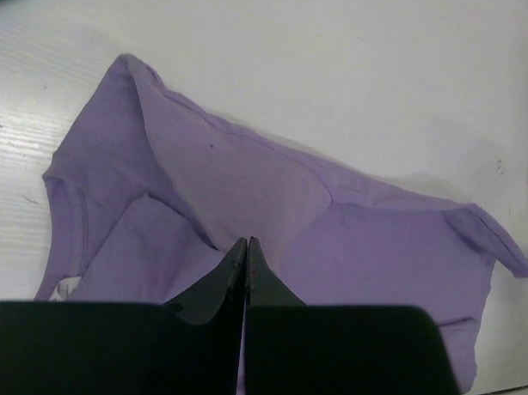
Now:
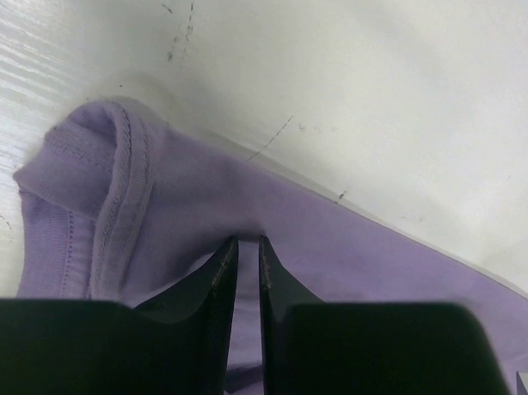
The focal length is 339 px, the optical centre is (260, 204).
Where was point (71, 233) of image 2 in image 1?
[71, 199]
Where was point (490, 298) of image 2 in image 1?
[362, 213]
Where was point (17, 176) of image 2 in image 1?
[43, 176]
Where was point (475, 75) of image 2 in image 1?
[253, 85]
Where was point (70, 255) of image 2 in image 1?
[72, 211]
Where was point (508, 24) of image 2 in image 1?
[255, 59]
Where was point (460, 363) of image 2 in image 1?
on the gripper
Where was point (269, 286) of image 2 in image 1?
on the gripper
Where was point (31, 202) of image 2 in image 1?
[50, 188]
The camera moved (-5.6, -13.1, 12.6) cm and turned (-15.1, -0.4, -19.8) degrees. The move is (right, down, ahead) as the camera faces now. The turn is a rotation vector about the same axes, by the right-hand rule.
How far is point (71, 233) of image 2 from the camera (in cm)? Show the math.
In image 1: (71, 199)
Lens distortion: small
Without the rotation = (71, 199) rotated by (15.1, 0.4, 19.8) degrees = (91, 40)
Parallax in y = 40 - 233 = -193 px
Pixels from centre = 40 - 204 = -164 px
Depth = (focal length · move down - pixels from centre · move ahead) / parallax = (339 · (-13.1) - (-164) · 12.6) / (-193) = (-4440.9 - (-2066.4)) / (-193) = -2374.5 / (-193) = 12.3 cm
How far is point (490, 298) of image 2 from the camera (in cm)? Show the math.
In image 1: (362, 213)
Lens distortion: small
Without the rotation = (362, 213) rotated by (15.1, 0.4, 19.8) degrees = (372, 160)
Parallax in y = 160 - 298 = -138 px
Pixels from centre = 160 - 204 = -44 px
Depth = (focal length · move down - pixels from centre · move ahead) / parallax = (339 · (-13.1) - (-44) · 12.6) / (-138) = (-4440.9 - (-554.4)) / (-138) = -3886.5 / (-138) = 28.2 cm
